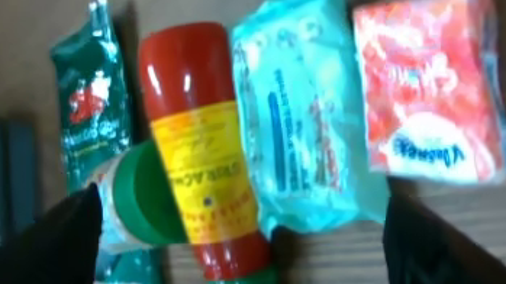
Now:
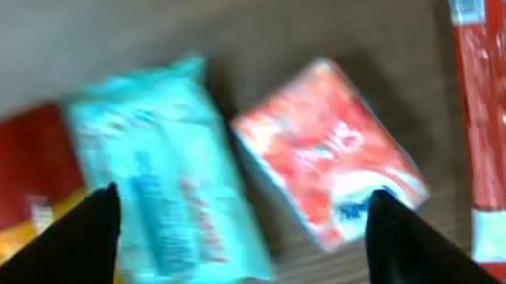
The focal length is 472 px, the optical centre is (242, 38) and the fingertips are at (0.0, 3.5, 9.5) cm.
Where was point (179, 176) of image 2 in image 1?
[309, 97]
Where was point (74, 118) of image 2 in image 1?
[234, 36]
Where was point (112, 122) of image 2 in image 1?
[256, 39]
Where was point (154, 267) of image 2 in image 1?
[276, 180]
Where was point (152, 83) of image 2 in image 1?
[295, 3]
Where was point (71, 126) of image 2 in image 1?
[231, 44]
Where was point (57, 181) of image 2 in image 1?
[212, 90]
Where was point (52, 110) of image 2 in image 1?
[218, 28]
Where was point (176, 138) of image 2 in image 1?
[309, 59]
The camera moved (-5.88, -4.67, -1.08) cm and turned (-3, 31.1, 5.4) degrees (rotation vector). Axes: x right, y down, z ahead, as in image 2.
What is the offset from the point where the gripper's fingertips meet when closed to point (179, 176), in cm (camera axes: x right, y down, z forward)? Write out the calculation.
Same point in image 1: (309, 97)
Lens distortion: small
With the camera's turn undone = (309, 97) rotated by (3, -31.1, -5.4) degrees = (47, 81)
Disparity in x = 47 - 179 = -132 px
Pixels from centre = 47 - 242 = -195 px
Depth = (focal length * move right - pixels from centre * move ahead) / disparity = (472 * (-5.88) - (-195) * (-1.08)) / (-132) = (-2775.36 - 210.6) / (-132) = -2985.96 / (-132) = 22.6 cm
Right of the camera = (x - centre x) * depth / focal length = (179 - 242) * 22.6 / 472 = -3.0 cm
Down from the camera = (y - centre y) * depth / focal length = (176 - 38) * 22.6 / 472 = 6.6 cm
Offset = (right, down, depth) - fingertips = (-3.0, 6.6, 22.6) - (0.0, 3.5, 9.5) = (-3.0, 3.1, 13.1) cm
Between the fingers? no
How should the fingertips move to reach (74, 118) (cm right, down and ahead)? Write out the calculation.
Same point in image 1: (234, 36)
Lens distortion: small
With the camera's turn undone = (234, 36) rotated by (3, -31.1, -5.4) degrees = (-55, 23)
Disparity in x = -55 - 74 = -129 px
Pixels from centre = -55 - 242 = -297 px
Depth = (focal length * move right - pixels from centre * move ahead) / disparity = (472 * (-5.88) - (-297) * (-1.08)) / (-129) = (-2775.36 - 320.76) / (-129) = -3096.12 / (-129) = 24.0 cm
Right of the camera = (x - centre x) * depth / focal length = (74 - 242) * 24.0 / 472 = -8.5 cm
Down from the camera = (y - centre y) * depth / focal length = (118 - 38) * 24.0 / 472 = 4.1 cm
Offset = (right, down, depth) - fingertips = (-8.5, 4.1, 24.0) - (0.0, 3.5, 9.5) = (-8.5, 0.6, 14.5) cm
Between the fingers? no
